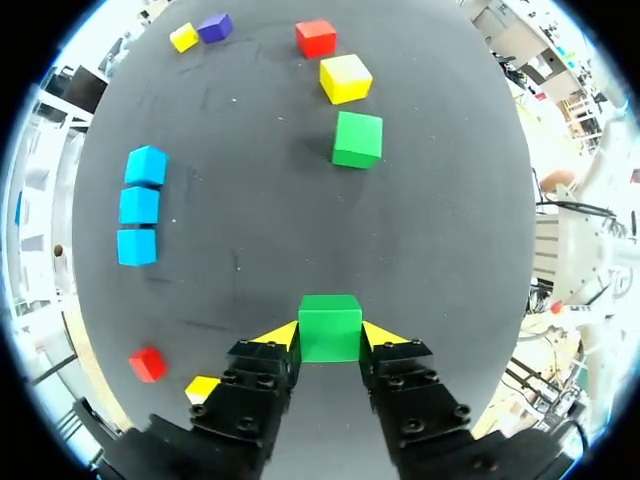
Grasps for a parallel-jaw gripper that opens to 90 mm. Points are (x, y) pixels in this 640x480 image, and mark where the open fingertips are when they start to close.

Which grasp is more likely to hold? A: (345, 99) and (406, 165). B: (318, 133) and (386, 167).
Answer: B

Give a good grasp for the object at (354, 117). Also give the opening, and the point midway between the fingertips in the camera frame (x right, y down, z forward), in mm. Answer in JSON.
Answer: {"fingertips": [[318, 143], [386, 150]], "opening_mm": 52, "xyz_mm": [18, -73, 144]}

